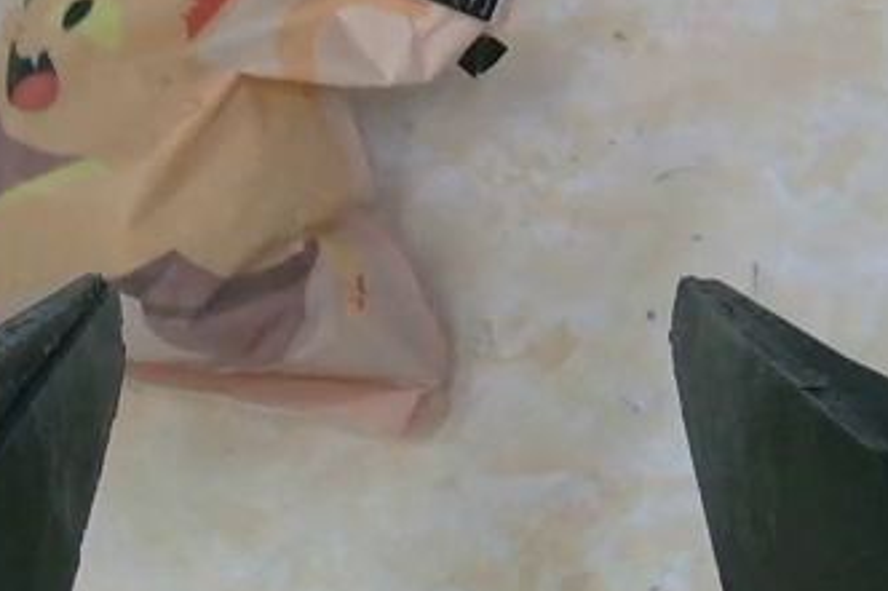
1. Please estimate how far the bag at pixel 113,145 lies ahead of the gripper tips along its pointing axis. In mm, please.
127 millimeters
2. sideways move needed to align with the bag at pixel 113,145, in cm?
9.3 centimeters left
